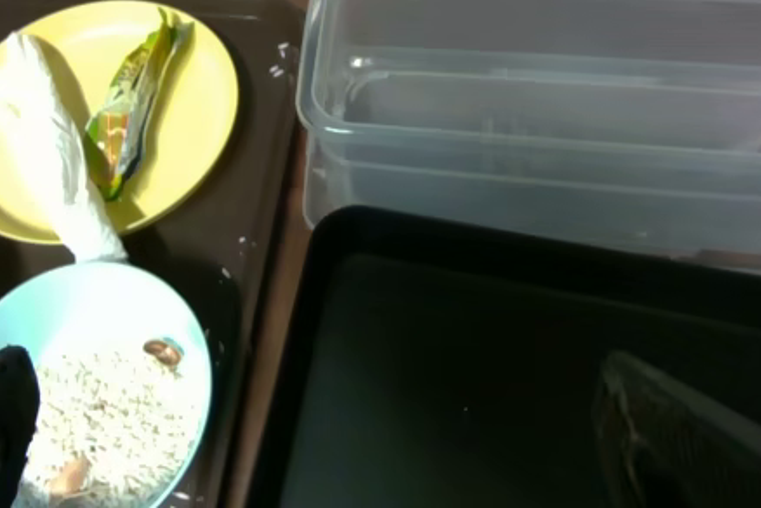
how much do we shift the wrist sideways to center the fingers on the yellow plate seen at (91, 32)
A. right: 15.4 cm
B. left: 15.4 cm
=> B
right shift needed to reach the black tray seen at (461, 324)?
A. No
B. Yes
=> B
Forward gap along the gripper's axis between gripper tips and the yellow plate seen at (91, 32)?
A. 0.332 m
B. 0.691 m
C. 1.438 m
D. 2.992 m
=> A
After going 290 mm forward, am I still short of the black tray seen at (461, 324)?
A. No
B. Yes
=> A
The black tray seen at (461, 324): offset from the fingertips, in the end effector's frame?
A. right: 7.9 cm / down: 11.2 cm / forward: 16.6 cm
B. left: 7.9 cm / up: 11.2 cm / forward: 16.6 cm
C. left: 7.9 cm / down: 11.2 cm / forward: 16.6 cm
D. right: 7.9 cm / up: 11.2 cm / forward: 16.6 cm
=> A
